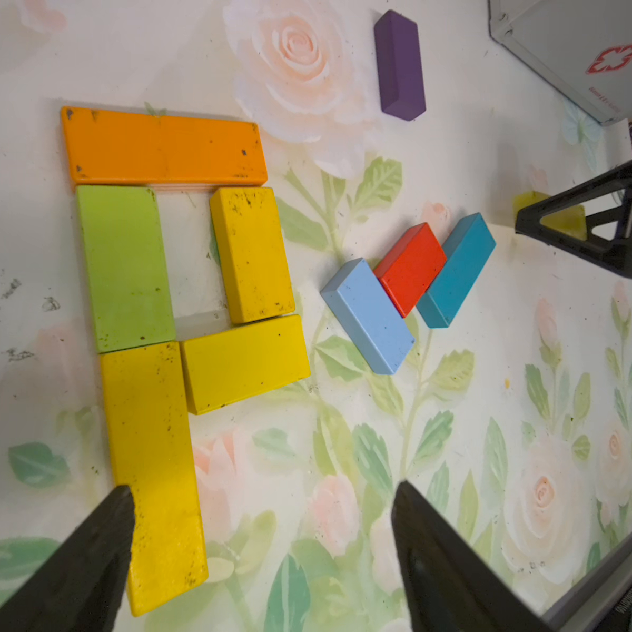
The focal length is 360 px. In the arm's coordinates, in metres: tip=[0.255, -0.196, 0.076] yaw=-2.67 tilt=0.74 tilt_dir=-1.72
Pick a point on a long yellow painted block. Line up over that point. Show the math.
Long yellow painted block: at (154, 470)
Where the gripper would land: (192, 444)
Offset right in the image ≈ -0.020 m
Offset up in the image ≈ -0.003 m
Image right, in the arm's axes = (cos(yaw), sin(yaw)) = (cos(-2.67), sin(-2.67)) = (-0.891, -0.454)
Image up, in the arm's axes = (-sin(yaw), cos(yaw)) = (0.454, -0.891)
Move = offset right * image right + offset up * image up = -0.020 * (-0.891, -0.454) + (-0.003) * (0.454, -0.891) = (0.016, 0.012) m
Target = tip + move = (0.255, -0.196) + (0.016, 0.012) = (0.271, -0.184) m
Distance to move = sqrt(0.016^2 + 0.012^2) = 0.02000 m
Lined up before moving (within 0.02 m)? 0.02000 >= 0.02, so no
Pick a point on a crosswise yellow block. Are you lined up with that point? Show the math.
Crosswise yellow block: at (246, 364)
Where the gripper would land: (192, 444)
Offset right in the image ≈ 0.019 m
Offset up in the image ≈ 0.034 m
Image right, in the arm's axes = (cos(yaw), sin(yaw)) = (cos(-2.67), sin(-2.67)) = (-0.891, -0.454)
Image up, in the arm's axes = (-sin(yaw), cos(yaw)) = (0.454, -0.891)
Move = offset right * image right + offset up * image up = 0.019 * (-0.891, -0.454) + 0.034 * (0.454, -0.891) = (-0.001, -0.039) m
Target = tip + move = (0.255, -0.196) + (-0.001, -0.039) = (0.254, -0.235) m
Distance to move = sqrt((-0.001)^2 + (-0.039)^2) = 0.039 m
Lined up (within 0.02 m)? 0.039 >= 0.02, so no
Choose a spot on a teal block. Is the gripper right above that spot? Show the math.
Teal block: at (456, 270)
Where the gripper would land: (192, 444)
Offset right in the image ≈ 0.179 m
Offset up in the image ≈ 0.089 m
Image right, in the arm's axes = (cos(yaw), sin(yaw)) = (cos(-2.67), sin(-2.67)) = (-0.891, -0.454)
Image up, in the arm's axes = (-sin(yaw), cos(yaw)) = (0.454, -0.891)
Move = offset right * image right + offset up * image up = 0.179 * (-0.891, -0.454) + 0.089 * (0.454, -0.891) = (-0.119, -0.161) m
Target = tip + move = (0.255, -0.196) + (-0.119, -0.161) = (0.136, -0.357) m
Distance to move = sqrt((-0.119)^2 + (-0.161)^2) = 0.200 m
Lined up (within 0.02 m)? 0.200 >= 0.02, so no
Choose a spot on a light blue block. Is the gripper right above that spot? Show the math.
Light blue block: at (367, 316)
Where the gripper would land: (192, 444)
Offset right in the image ≈ 0.094 m
Offset up in the image ≈ 0.056 m
Image right, in the arm's axes = (cos(yaw), sin(yaw)) = (cos(-2.67), sin(-2.67)) = (-0.891, -0.454)
Image up, in the arm's axes = (-sin(yaw), cos(yaw)) = (0.454, -0.891)
Move = offset right * image right + offset up * image up = 0.094 * (-0.891, -0.454) + 0.056 * (0.454, -0.891) = (-0.058, -0.093) m
Target = tip + move = (0.255, -0.196) + (-0.058, -0.093) = (0.197, -0.289) m
Distance to move = sqrt((-0.058)^2 + (-0.093)^2) = 0.110 m
Lined up (within 0.02 m)? 0.110 >= 0.02, so no
